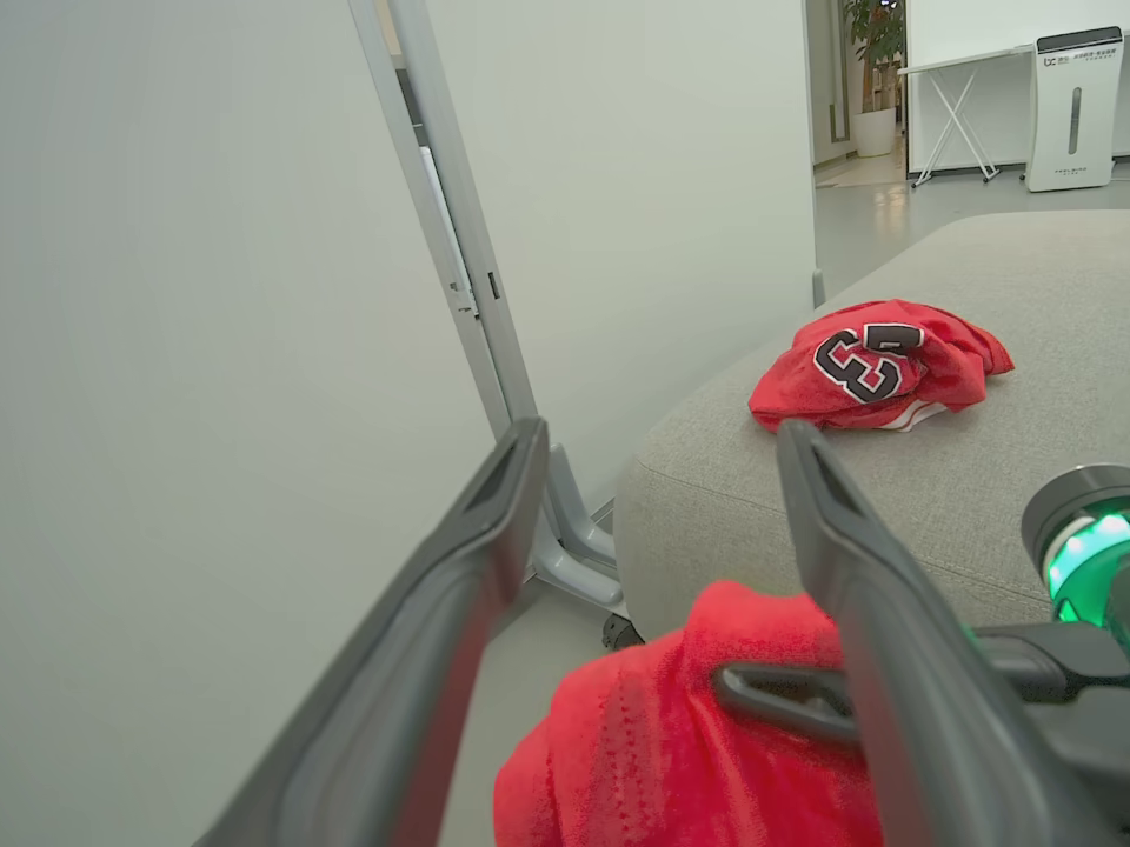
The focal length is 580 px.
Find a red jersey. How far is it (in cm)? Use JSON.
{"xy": [882, 364], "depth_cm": 45.7}
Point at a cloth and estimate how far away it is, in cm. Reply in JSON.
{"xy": [646, 731], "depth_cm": 12.7}
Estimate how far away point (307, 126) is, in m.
0.56
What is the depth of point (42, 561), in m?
0.44
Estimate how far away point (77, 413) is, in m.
0.45
